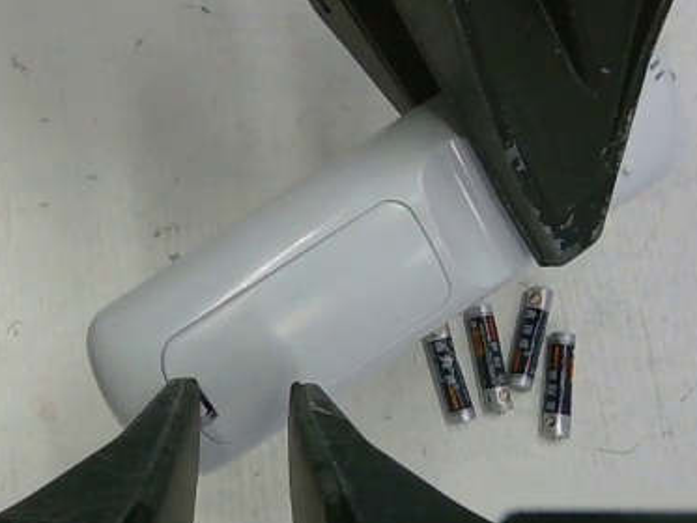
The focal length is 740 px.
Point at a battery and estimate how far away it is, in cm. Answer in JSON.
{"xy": [537, 297], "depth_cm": 29.5}
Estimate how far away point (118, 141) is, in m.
0.288
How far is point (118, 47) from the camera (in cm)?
29.5
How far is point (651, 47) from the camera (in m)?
0.140
